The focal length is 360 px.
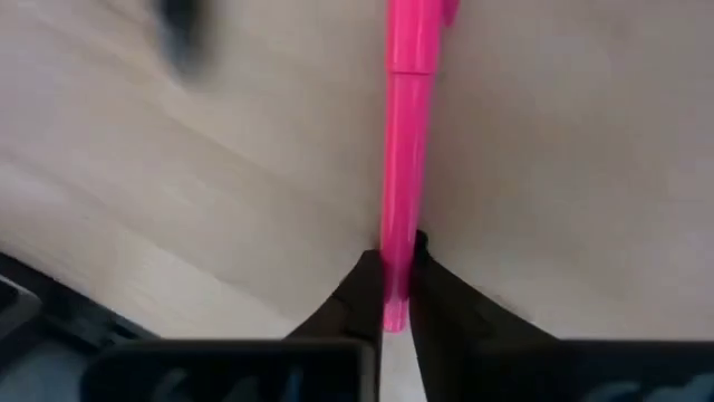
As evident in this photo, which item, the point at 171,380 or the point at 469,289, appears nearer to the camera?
the point at 171,380

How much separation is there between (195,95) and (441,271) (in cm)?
8.1

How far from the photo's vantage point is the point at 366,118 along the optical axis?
0.319 ft

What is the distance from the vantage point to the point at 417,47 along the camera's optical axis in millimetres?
78

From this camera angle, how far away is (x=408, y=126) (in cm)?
8.4

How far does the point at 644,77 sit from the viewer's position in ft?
0.250

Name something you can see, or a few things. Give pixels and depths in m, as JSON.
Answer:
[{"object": "pink pen", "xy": [407, 133], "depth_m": 0.085}]

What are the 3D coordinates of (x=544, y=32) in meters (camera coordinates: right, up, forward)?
(0.039, 0.035, 0.075)

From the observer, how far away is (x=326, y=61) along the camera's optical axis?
0.093m

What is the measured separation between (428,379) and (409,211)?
0.039m

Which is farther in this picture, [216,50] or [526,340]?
[216,50]

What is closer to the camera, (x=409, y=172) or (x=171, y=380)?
(x=171, y=380)

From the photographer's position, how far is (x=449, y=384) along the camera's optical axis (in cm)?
6.8

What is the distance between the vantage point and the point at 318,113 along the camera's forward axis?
98mm

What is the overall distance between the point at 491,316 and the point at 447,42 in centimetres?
5.7

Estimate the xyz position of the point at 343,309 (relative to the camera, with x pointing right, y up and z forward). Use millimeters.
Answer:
(-3, -20, 68)

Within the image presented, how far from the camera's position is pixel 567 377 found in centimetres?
3.6
